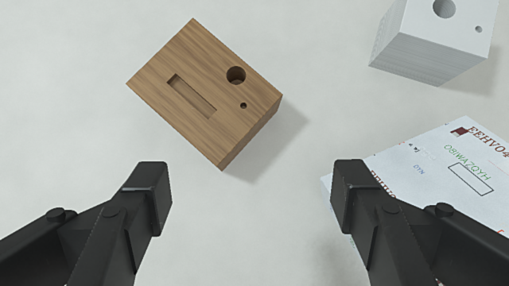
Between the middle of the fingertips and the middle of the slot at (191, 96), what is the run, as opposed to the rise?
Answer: About 0.083 metres
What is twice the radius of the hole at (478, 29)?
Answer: About 0.006 metres
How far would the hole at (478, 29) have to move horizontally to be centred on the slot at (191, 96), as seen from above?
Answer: About 0.222 metres
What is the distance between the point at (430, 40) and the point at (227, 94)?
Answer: About 0.157 metres
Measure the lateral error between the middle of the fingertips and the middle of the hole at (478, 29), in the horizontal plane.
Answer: About 0.210 metres
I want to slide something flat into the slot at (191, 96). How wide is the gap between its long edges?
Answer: About 0.010 metres
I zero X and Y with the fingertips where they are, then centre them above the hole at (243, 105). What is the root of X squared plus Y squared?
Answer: About 0.063 metres
